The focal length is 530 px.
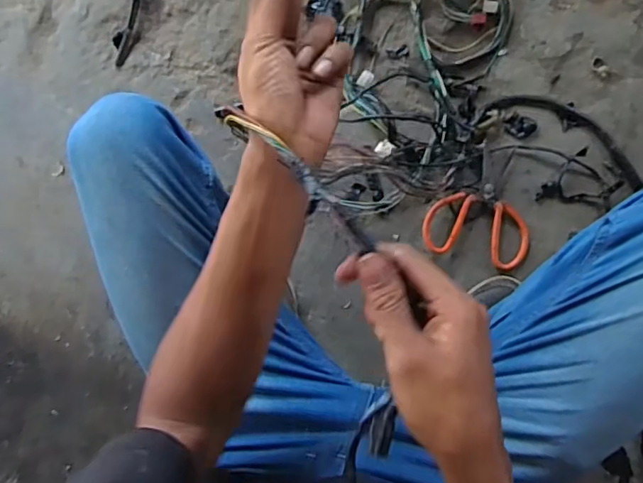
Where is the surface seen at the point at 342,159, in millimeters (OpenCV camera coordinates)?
(32, -125, 816)

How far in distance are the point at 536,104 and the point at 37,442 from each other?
37.59 inches

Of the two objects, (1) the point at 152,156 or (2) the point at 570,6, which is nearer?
(1) the point at 152,156

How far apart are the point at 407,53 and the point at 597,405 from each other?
56.3 cm

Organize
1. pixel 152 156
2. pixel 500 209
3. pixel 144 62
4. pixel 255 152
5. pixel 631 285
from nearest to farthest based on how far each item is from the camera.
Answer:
1. pixel 255 152
2. pixel 631 285
3. pixel 152 156
4. pixel 500 209
5. pixel 144 62

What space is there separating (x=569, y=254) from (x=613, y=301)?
67 millimetres

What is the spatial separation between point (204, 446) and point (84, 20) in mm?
766

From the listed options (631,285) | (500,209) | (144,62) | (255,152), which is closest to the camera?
(255,152)

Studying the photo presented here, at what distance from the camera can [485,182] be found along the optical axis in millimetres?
770

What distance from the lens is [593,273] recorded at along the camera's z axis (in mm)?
461

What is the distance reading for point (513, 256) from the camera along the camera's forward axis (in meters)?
0.770

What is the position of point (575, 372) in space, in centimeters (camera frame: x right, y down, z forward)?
(21.9, 11.3, 45.9)

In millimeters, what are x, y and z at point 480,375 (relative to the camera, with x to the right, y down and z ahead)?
(93, 79, 314)

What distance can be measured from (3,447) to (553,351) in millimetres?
883

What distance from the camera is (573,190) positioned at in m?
0.758

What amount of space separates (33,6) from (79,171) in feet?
1.974

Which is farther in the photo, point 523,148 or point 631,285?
point 523,148

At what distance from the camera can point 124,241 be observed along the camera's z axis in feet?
1.622

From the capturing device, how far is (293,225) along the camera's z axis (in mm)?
403

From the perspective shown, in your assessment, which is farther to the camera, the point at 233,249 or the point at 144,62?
the point at 144,62

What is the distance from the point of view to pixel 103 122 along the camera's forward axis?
0.475m

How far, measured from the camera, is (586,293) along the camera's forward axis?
460mm

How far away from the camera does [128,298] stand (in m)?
0.517
